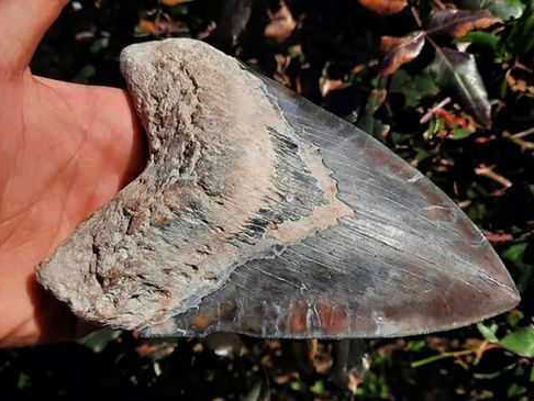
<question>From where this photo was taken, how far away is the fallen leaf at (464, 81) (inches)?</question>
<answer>18.4 in</answer>
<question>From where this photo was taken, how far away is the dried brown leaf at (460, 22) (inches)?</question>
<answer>18.5 in</answer>
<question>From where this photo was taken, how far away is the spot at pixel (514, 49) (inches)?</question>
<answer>19.0 in</answer>
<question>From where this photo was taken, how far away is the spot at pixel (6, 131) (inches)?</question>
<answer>18.2 in</answer>
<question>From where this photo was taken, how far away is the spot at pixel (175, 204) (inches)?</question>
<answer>16.8 in</answer>
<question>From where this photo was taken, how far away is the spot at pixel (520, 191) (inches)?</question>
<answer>19.1 in</answer>
